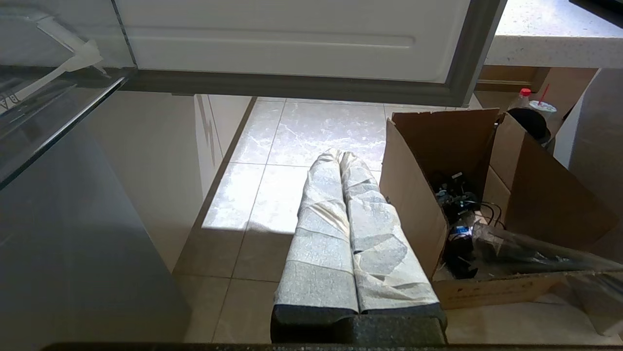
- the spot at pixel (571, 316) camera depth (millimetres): 988
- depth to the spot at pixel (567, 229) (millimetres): 883
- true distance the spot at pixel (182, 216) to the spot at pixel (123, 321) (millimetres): 488
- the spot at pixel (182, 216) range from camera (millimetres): 1098
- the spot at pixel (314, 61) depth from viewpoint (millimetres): 329
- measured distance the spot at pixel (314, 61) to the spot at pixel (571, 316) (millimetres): 1179
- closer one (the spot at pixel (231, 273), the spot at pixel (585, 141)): spot at pixel (585, 141)
